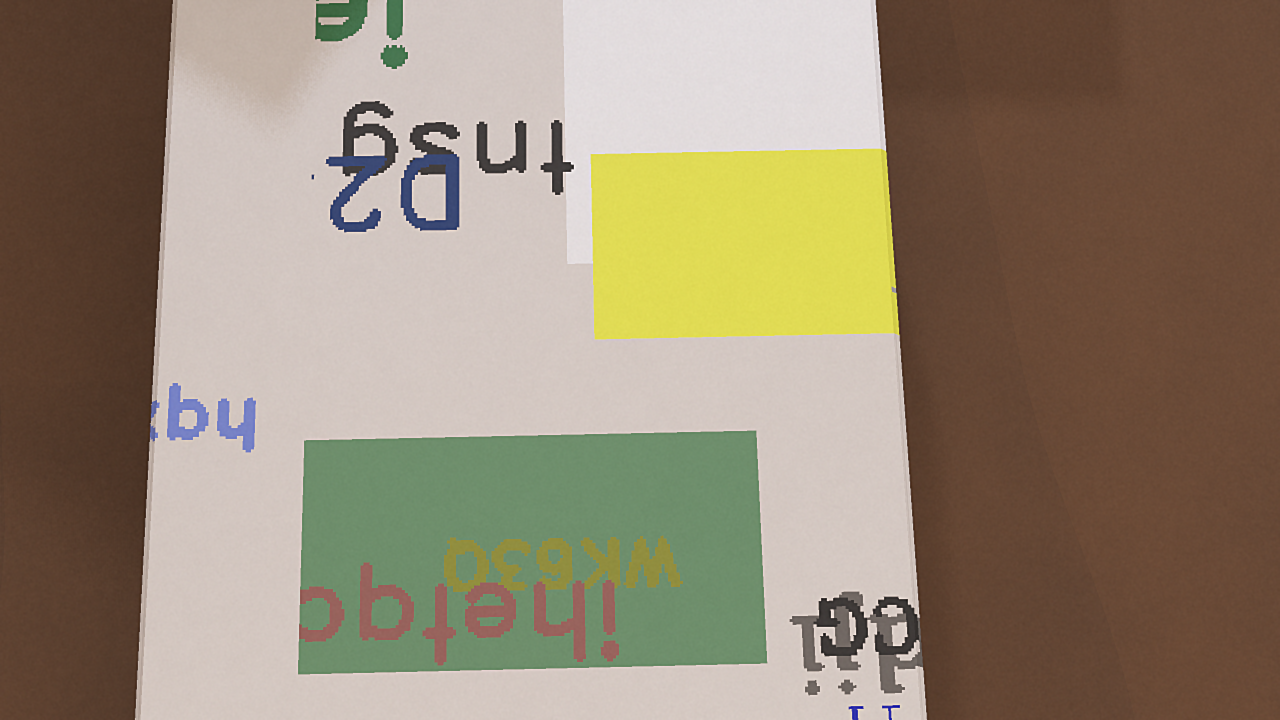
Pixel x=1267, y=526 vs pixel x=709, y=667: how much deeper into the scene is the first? 0.05 m behind.
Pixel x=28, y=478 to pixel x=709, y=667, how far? They're about 0.11 m apart.
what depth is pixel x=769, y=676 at Maybe 0.29 m.
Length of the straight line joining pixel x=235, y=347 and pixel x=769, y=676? Around 0.08 m, point to point.
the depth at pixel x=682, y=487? Approximately 0.30 m.
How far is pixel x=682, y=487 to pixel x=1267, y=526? Around 0.09 m, point to point.
